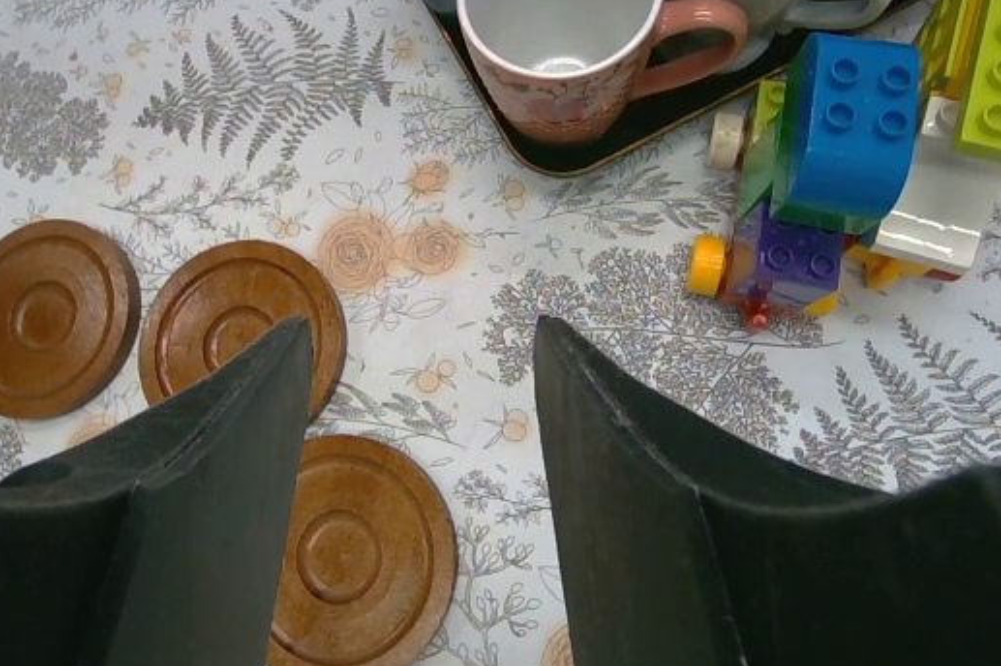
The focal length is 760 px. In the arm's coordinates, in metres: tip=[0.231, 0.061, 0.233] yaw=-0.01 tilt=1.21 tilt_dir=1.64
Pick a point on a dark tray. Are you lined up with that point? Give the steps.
Dark tray: at (653, 115)
Going straight down, the gripper lands at: (521, 425)
Error right in the image ~ 0.070 m
Error up in the image ~ 0.142 m
Image right, in the arm's axes = (cos(yaw), sin(yaw)) = (cos(-0.01), sin(-0.01)) = (1.000, -0.010)
Image up, in the arm's axes = (-sin(yaw), cos(yaw)) = (0.010, 1.000)
Move = error right * image right + error up * image up = 0.070 * (1.000, -0.010) + 0.142 * (0.010, 1.000) = (0.071, 0.141) m
Target = tip + move = (0.231, 0.061) + (0.071, 0.141) = (0.302, 0.202) m
Length of the move = sqrt(0.071**2 + 0.141**2) = 0.158 m
Lined up (within 0.02 m)? 0.158 >= 0.02, so no
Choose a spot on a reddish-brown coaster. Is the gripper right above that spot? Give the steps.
Reddish-brown coaster: at (47, 308)
Going straight down, the gripper lands at: (521, 425)
Error right in the image ~ -0.257 m
Error up in the image ~ 0.063 m
Image right, in the arm's axes = (cos(yaw), sin(yaw)) = (cos(-0.01), sin(-0.01)) = (1.000, -0.010)
Image up, in the arm's axes = (-sin(yaw), cos(yaw)) = (0.010, 1.000)
Move = error right * image right + error up * image up = -0.257 * (1.000, -0.010) + 0.063 * (0.010, 1.000) = (-0.256, 0.066) m
Target = tip + move = (0.231, 0.061) + (-0.256, 0.066) = (-0.025, 0.127) m
Length of the move = sqrt((-0.256)**2 + 0.066**2) = 0.264 m
Lined up (within 0.02 m)? 0.264 >= 0.02, so no
